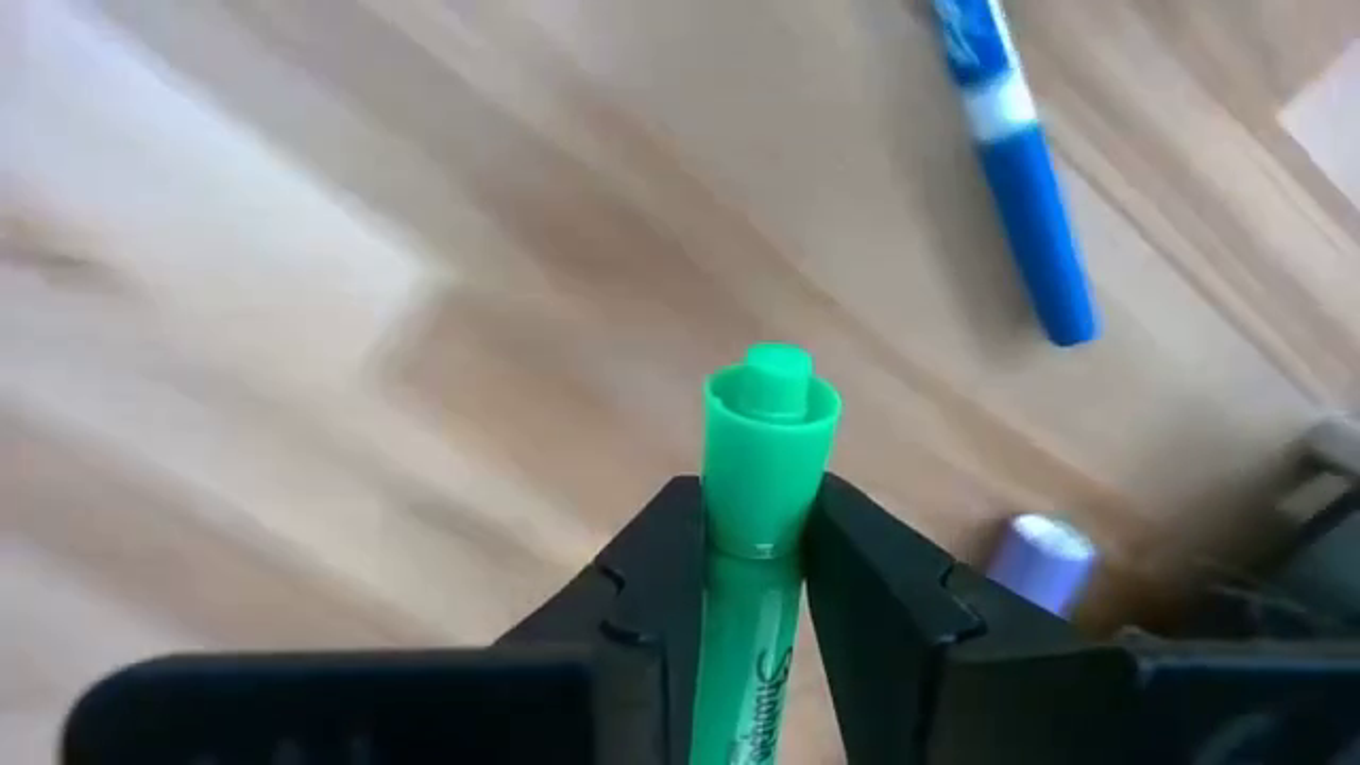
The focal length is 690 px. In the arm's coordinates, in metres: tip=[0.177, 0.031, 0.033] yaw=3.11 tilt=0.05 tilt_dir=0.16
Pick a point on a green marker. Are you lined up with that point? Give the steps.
Green marker: pixel (763, 455)
Spot straight below the gripper: (756, 499)
Offset right in the image ~ -0.001 m
Offset up in the image ~ 0.017 m
Image right, in the arm's axes = (cos(yaw), sin(yaw)) = (cos(3.11), sin(3.11)) = (-1.000, 0.032)
Image up, in the arm's axes = (-sin(yaw), cos(yaw)) = (-0.032, -1.000)
Move = offset right * image right + offset up * image up = -0.001 * (-1.000, 0.032) + 0.017 * (-0.032, -1.000) = (0.000, -0.017) m
New position = tip + move = (0.177, 0.031) + (0.000, -0.017) = (0.177, 0.014) m
Distance to move = sqrt(0.000**2 + (-0.017)**2) = 0.017 m
Lined up (within 0.02 m)? 0.017 < 0.02, so yes
